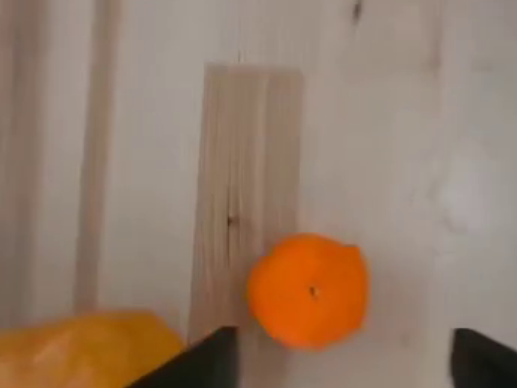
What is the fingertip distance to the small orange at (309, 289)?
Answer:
About 46 millimeters from the small orange at (309, 289).
